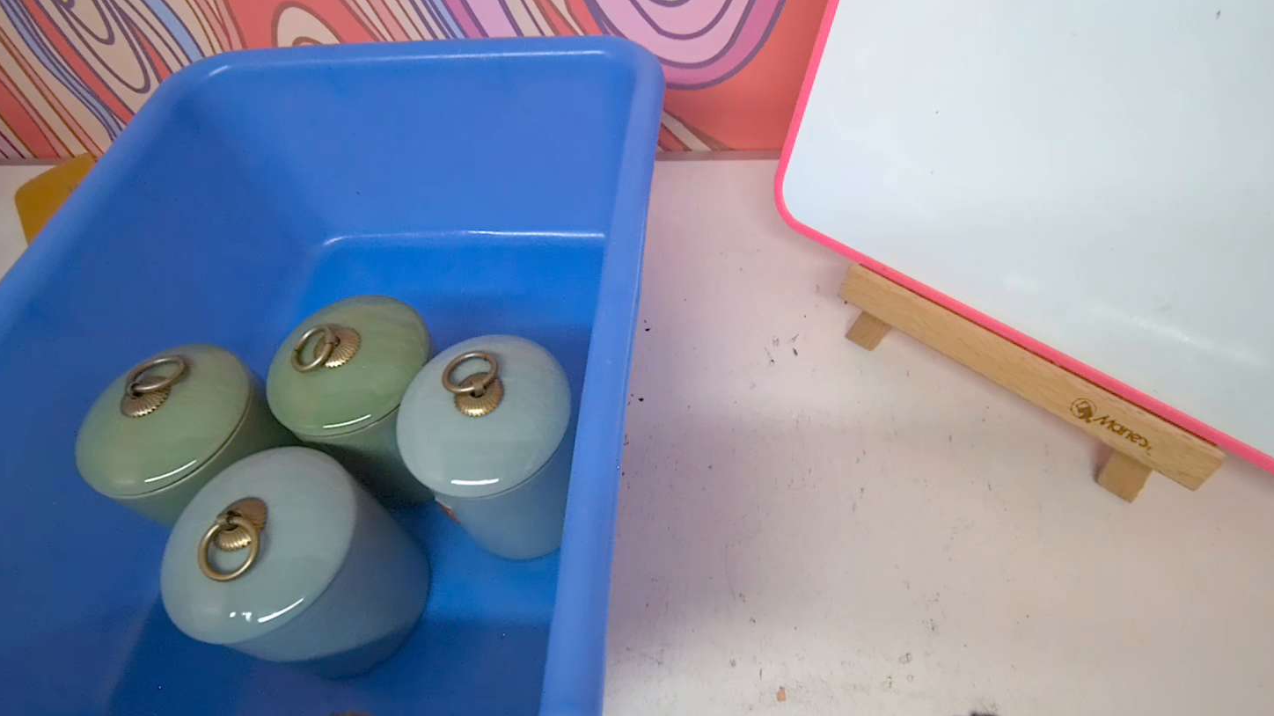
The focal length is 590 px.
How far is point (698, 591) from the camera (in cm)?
31.4
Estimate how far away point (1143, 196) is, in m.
0.27
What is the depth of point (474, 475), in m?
0.26
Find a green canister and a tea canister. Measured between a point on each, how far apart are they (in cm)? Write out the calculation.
Green canister: pixel (345, 364), depth ~ 28.3 cm
Tea canister: pixel (292, 570), depth ~ 23.7 cm
Difference in the image plane ~ 8.1 cm
Depth difference = 28.3 - 23.7 = 4.6 cm
Total distance = sqrt(difference in the image plane**2 + depth difference**2) = sqrt(8.1**2 + 4.6**2) = 9.3 cm
